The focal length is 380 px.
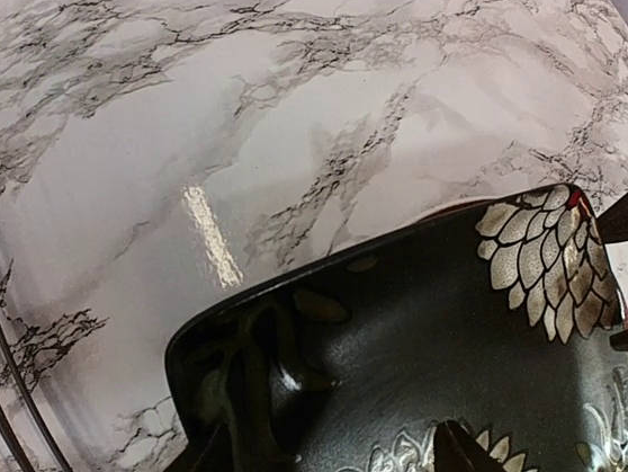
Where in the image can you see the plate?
[434,328]

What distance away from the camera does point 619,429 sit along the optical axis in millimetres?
136

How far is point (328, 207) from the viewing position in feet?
0.580

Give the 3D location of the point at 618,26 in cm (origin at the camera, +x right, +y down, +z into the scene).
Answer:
(33.5, -23.7, 28.4)

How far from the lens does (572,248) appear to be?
0.494 feet

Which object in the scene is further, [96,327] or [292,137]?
[292,137]

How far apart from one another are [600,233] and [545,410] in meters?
0.090

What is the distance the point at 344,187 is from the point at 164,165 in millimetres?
86

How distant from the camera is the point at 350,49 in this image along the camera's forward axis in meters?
0.197

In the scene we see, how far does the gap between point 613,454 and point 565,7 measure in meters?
0.365

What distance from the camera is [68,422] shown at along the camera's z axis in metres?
0.135

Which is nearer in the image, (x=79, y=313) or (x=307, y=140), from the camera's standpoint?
(x=79, y=313)

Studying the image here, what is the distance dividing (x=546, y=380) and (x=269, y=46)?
0.711ft

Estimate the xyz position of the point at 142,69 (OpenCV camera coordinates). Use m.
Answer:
(-0.090, -0.087, 0.172)

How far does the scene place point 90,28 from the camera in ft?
0.559

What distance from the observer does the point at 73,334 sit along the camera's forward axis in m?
0.144

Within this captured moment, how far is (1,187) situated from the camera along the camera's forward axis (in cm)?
14.7

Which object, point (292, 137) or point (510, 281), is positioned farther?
point (292, 137)
